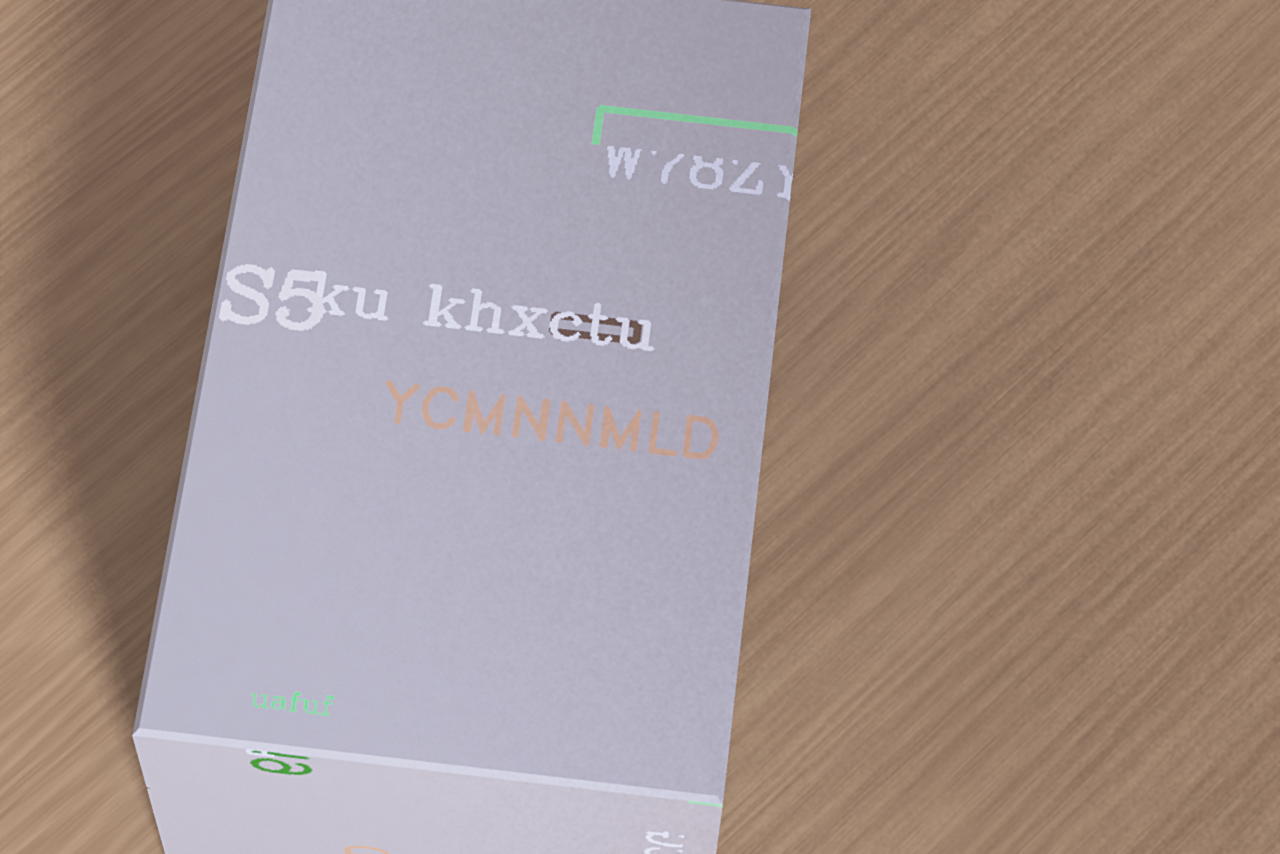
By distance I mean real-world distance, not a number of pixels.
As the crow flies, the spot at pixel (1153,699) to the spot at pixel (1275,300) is 0.069 m.
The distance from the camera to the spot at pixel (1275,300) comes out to 0.567 m.
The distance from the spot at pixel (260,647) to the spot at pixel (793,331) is 0.125 m.
